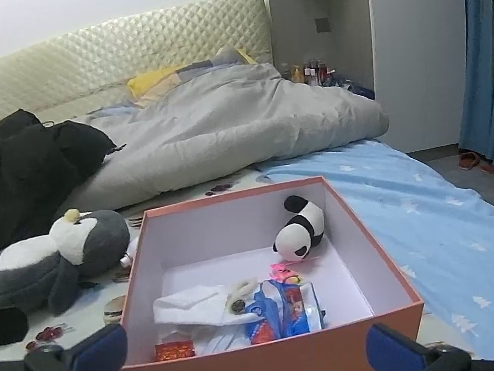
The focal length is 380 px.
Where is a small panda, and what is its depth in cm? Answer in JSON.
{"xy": [304, 231], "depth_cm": 58.7}
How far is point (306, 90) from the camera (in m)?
1.232
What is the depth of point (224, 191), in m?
0.896
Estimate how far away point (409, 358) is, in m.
0.093
